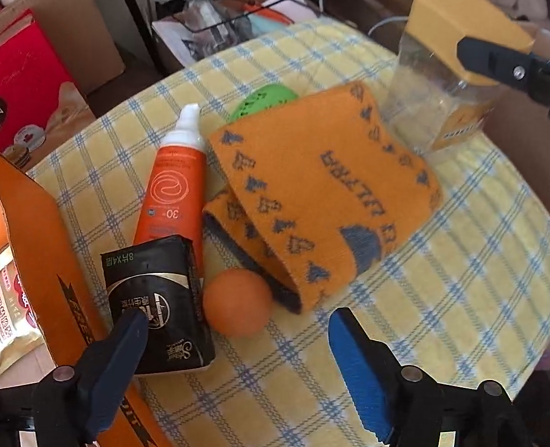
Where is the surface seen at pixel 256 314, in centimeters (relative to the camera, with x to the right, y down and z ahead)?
(-1.0, 5.2, 17.2)

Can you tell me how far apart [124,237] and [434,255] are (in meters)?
0.226

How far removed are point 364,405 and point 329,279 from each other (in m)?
0.106

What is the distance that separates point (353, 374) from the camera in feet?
0.280

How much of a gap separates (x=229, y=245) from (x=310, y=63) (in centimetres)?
20.0

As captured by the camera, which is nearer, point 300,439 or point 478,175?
point 300,439

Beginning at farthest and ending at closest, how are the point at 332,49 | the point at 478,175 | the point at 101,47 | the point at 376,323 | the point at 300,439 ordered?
1. the point at 101,47
2. the point at 332,49
3. the point at 478,175
4. the point at 376,323
5. the point at 300,439

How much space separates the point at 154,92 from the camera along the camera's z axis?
0.261 metres

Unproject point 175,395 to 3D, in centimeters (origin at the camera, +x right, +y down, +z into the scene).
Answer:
(-6.0, 10.8, 16.2)

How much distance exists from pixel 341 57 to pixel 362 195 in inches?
6.67

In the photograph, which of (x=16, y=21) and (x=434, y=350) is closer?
(x=434, y=350)

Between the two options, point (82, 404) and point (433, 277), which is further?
point (433, 277)

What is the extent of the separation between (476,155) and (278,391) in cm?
25.8

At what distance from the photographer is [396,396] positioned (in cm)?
6.7

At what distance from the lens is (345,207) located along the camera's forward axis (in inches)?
8.03

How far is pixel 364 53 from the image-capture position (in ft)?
0.954

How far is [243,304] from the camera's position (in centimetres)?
17.3

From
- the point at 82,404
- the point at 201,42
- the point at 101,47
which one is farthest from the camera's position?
the point at 101,47

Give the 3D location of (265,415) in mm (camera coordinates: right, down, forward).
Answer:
(-3, 116, 159)

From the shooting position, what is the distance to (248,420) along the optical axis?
0.516ft

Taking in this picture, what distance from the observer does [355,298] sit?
190 mm

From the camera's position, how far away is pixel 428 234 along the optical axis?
0.205 m

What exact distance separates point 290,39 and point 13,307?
36.1 cm
